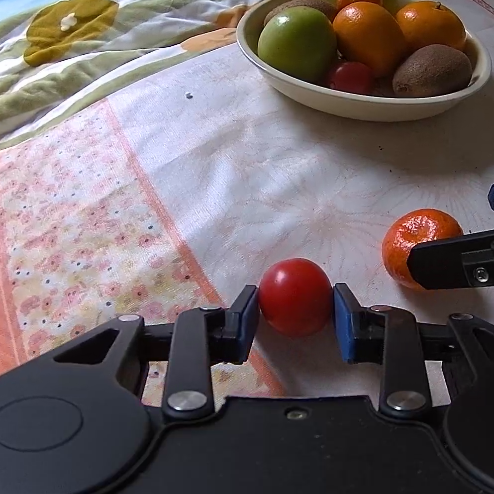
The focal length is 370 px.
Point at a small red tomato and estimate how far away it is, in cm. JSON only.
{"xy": [295, 292], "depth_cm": 13.9}
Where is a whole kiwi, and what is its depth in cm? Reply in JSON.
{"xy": [436, 70], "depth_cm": 21.9}
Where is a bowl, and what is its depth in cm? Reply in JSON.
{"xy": [350, 106], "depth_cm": 21.8}
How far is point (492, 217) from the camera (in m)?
0.201
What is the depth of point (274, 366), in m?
0.153
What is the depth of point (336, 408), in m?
0.061
